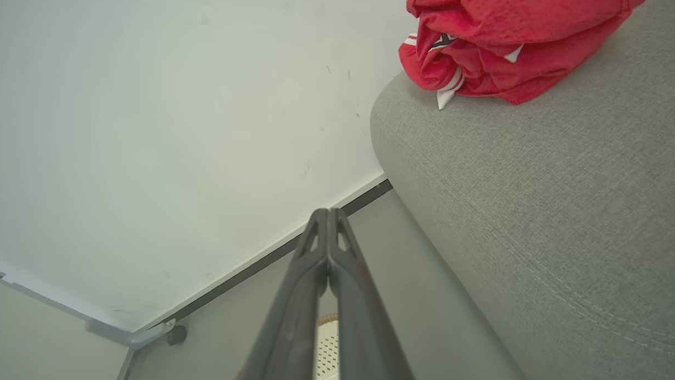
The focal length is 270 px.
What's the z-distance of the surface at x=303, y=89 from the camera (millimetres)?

624 mm.

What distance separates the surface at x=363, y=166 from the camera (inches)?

30 in.

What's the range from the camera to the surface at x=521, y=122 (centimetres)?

24 cm.

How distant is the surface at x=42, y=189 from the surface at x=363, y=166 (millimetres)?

821 mm.

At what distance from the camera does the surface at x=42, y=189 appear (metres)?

0.64 m.

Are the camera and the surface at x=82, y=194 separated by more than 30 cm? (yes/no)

Yes.

